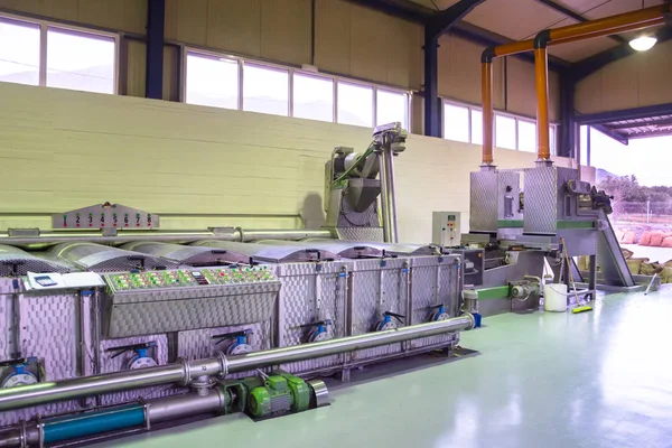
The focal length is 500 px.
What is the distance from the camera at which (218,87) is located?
25.0 feet

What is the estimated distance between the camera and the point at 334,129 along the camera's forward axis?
816 cm

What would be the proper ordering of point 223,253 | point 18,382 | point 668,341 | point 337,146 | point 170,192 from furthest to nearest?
1. point 337,146
2. point 170,192
3. point 668,341
4. point 223,253
5. point 18,382

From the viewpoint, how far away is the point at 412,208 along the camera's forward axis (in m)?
9.26

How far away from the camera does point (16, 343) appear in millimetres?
2869

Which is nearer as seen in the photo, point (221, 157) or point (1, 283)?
point (1, 283)

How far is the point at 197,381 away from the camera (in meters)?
3.24

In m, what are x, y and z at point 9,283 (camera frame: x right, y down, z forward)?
(-1.85, 0.34, 2.84)

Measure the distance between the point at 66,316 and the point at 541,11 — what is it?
35.5 ft

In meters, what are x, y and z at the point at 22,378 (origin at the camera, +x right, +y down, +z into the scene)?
(-1.73, 0.85, 2.77)

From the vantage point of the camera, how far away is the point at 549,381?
4066 mm

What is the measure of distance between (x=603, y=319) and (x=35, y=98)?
744cm

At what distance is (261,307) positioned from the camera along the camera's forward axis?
3.54 metres

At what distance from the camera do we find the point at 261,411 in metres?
3.21

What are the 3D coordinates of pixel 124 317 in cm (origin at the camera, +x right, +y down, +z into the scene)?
(-128, 57, 304)

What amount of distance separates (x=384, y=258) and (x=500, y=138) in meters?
8.78

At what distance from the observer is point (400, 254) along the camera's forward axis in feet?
15.7

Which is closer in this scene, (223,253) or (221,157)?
(223,253)

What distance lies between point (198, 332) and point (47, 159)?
11.5ft

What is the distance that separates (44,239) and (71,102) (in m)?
1.94

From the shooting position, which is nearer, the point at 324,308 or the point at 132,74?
the point at 324,308

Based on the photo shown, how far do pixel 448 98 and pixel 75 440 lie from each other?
977 cm

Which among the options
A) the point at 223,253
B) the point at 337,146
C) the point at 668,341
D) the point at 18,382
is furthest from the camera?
the point at 337,146
